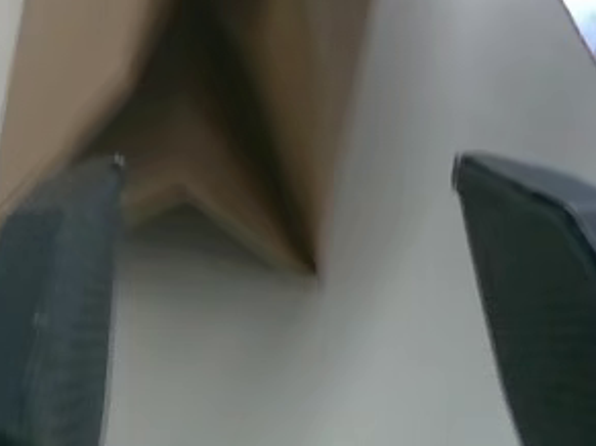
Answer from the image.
the spot at 554,209 depth from viewpoint = 81 mm.
the spot at 54,197 observed depth = 80 mm.
which farther the spot at 521,248 or the spot at 580,68 = The spot at 580,68.
range to the spot at 500,311 = 93 mm.
Distance (the spot at 580,68, the spot at 554,209) = 240 mm.
est. distance the spot at 54,197 to the spot at 500,311 = 49 mm.
